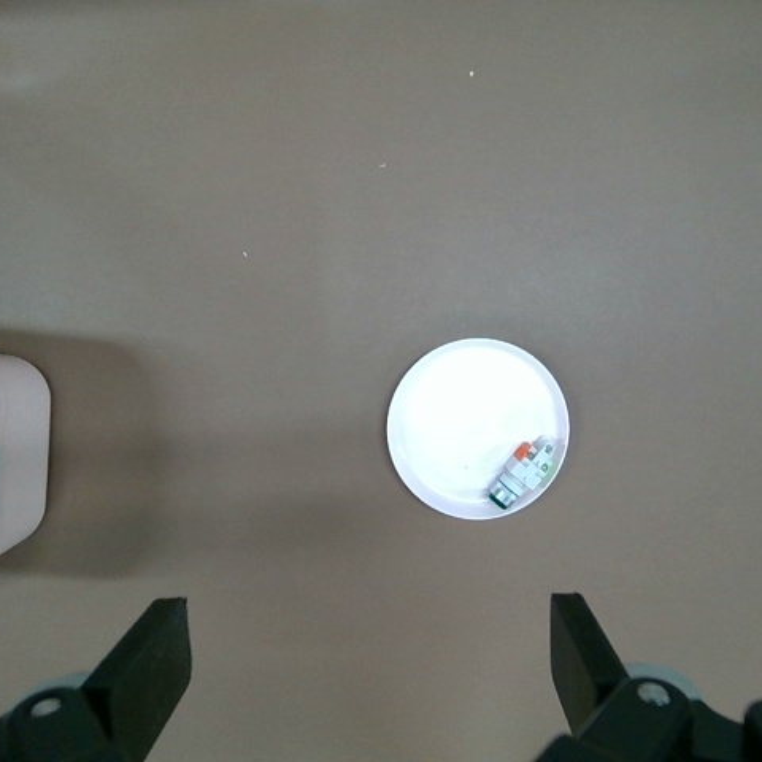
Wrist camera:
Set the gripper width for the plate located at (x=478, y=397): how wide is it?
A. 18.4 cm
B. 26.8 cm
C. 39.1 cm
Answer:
A. 18.4 cm
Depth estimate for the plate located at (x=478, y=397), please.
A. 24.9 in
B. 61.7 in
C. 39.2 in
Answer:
A. 24.9 in
